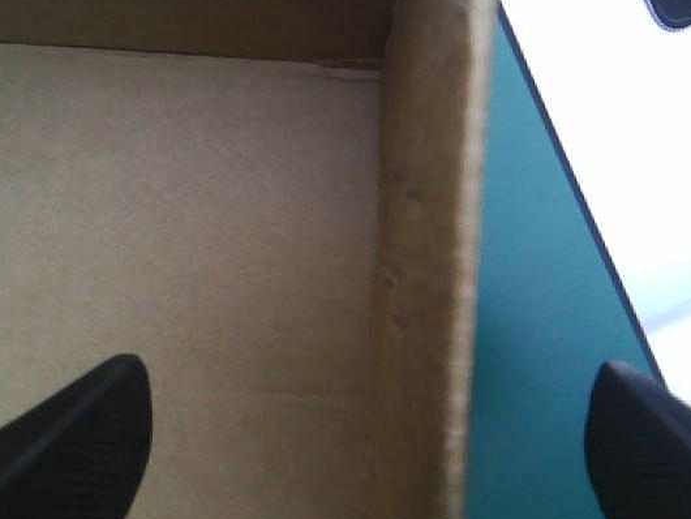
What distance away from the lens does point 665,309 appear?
0.199 meters

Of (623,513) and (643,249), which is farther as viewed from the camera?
(643,249)

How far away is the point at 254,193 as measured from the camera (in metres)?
0.191

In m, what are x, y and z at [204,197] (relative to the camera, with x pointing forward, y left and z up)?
(0.191, 0.042, 0.018)

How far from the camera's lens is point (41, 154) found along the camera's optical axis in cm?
19.1

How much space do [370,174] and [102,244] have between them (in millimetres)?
81

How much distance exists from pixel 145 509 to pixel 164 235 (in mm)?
80

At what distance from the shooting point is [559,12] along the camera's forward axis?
0.196m

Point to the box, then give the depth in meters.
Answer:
(184, 213), 0.191 meters

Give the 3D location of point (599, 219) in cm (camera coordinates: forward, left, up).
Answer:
(19.8, -7.9, 1.2)

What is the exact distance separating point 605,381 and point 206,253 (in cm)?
11.9

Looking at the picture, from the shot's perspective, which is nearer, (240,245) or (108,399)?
(108,399)

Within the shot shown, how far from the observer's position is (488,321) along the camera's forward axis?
19.7cm

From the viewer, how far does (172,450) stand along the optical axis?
19.3 centimetres

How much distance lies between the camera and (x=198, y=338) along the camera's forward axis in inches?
7.57

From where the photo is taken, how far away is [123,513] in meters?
0.114

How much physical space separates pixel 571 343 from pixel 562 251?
28mm
